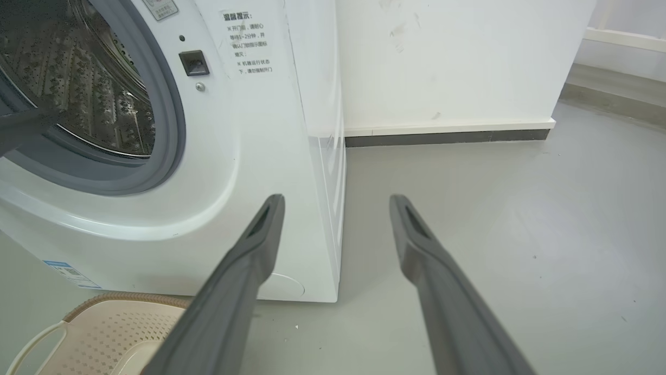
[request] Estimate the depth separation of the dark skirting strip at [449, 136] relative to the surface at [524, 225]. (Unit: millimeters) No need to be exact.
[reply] I'd say 265 mm.
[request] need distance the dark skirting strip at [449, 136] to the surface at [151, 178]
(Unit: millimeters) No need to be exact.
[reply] Looks like 867 mm.
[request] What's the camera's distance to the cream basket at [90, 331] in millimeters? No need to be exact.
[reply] Around 443 mm.
